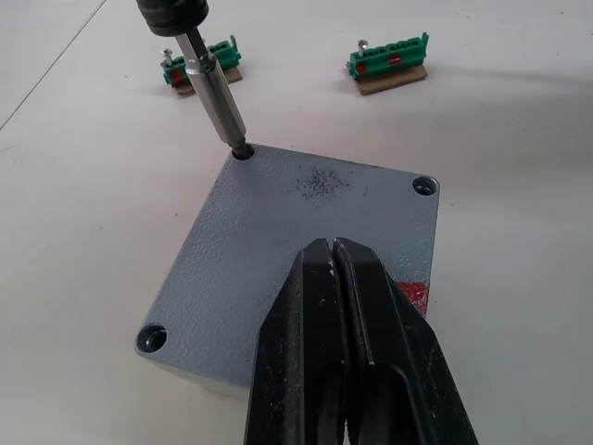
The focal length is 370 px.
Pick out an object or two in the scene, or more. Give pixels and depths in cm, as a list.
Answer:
- lid (306, 232): 10.9 cm

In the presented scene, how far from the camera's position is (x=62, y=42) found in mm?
263

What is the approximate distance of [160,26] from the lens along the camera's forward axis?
3.32 inches

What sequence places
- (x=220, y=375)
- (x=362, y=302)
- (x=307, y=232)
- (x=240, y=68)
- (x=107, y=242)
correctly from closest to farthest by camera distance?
(x=362, y=302) < (x=220, y=375) < (x=307, y=232) < (x=107, y=242) < (x=240, y=68)

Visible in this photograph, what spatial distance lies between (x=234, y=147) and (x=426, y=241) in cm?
6.8

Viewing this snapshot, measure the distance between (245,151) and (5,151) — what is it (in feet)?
0.573

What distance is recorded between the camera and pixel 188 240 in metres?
0.109

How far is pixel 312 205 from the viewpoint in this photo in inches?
4.45

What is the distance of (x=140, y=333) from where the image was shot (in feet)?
0.311

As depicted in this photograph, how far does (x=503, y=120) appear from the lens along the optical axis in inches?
7.92

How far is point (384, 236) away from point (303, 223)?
0.024 metres

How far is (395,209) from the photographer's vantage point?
11.2 centimetres

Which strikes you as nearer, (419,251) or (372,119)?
(419,251)

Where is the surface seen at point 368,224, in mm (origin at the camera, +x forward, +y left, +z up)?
(109, -21, -1)

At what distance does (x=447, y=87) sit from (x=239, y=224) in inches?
6.75

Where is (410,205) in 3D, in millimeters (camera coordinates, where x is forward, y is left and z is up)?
(112, -34, 5)

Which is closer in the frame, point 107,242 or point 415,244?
point 415,244

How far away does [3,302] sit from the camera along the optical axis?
0.158 metres
